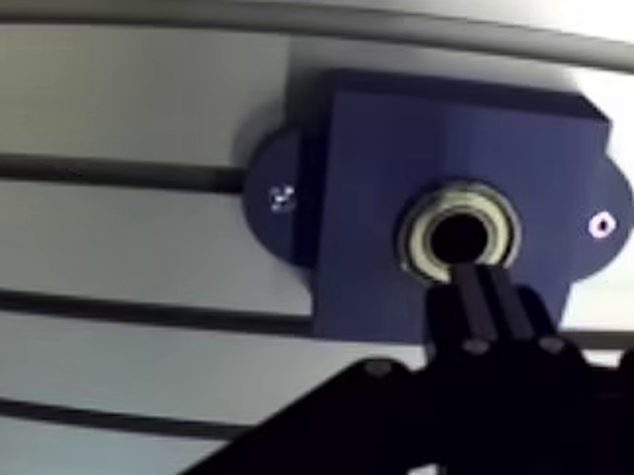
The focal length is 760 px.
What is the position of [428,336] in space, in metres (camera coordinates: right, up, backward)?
(0.024, -0.021, -0.158)

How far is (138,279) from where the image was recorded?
0.785 ft

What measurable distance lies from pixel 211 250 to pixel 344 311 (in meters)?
0.05

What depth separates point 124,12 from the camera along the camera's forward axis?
20.4cm

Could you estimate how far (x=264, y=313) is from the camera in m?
0.25

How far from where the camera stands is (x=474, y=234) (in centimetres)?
20.2

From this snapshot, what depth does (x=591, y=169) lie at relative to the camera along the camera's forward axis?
19.4 cm

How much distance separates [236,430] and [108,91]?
0.13 metres

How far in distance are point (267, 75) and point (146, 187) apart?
0.05 metres

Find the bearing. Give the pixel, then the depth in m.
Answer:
[460,218], 0.200 m

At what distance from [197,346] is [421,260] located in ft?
0.29

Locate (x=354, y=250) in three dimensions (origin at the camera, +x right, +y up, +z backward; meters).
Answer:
(0.010, -0.003, -0.205)

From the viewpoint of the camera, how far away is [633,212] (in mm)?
216

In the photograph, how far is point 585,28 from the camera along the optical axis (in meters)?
0.20

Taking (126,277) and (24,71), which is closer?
(24,71)

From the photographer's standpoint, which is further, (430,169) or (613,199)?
(613,199)

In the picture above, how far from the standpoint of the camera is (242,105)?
0.21 metres

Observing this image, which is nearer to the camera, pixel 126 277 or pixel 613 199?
pixel 613 199
